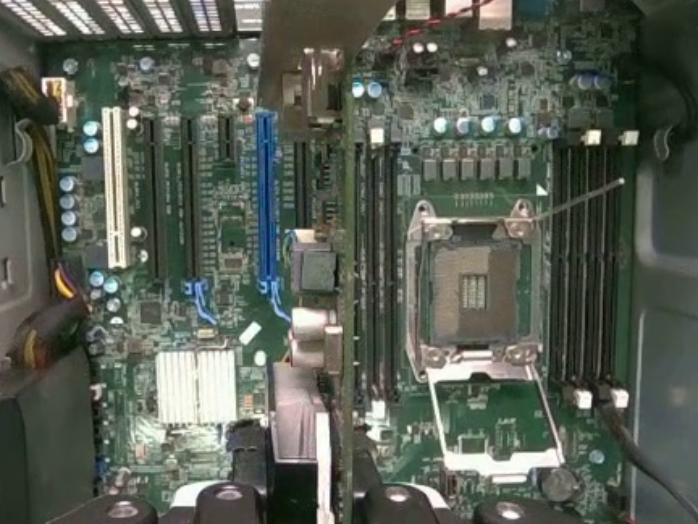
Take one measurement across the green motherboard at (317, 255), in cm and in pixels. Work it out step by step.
Physical span ≈ 31.7 cm
Edge pixels: (64, 252), (626, 259)
Apparent span = sqrt((626 - 64)^2 + (259 - 252)^2) = 562 px
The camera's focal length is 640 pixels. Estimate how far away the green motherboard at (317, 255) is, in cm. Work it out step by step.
Distance from the camera = focal length * physical span / apparent span = 640 * 31.7 / 562 = 36.1 cm
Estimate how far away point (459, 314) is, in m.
0.359
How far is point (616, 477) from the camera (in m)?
0.372
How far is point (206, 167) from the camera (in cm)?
35.3
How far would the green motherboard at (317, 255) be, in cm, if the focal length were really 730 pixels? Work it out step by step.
Distance from the camera = focal length * physical span / apparent span = 730 * 31.7 / 562 = 41.2 cm
